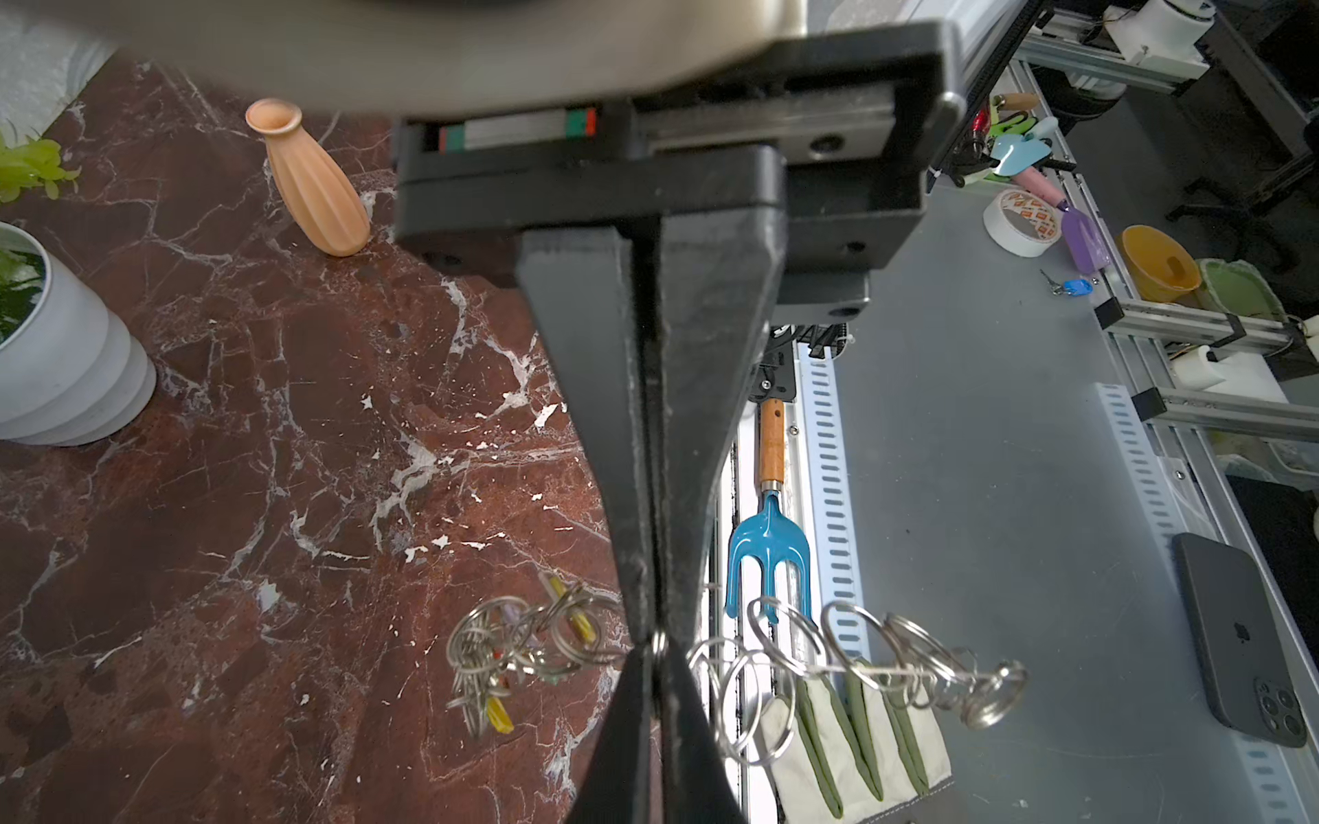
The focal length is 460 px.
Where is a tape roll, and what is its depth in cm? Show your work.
Location: (1021, 222)
Endpoints: (994, 199), (1050, 247)
Apparent span = √((1050 − 994)² + (247 − 199)²) = 74 px
Real span ≈ 9.2 cm
Distance = focal length × real span / apparent span = 460 × 9.2 / 74 = 57.2 cm
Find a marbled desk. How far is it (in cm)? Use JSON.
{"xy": [286, 428], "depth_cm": 40.1}
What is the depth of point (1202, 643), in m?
0.428
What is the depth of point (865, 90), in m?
0.077
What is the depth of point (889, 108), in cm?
7.7
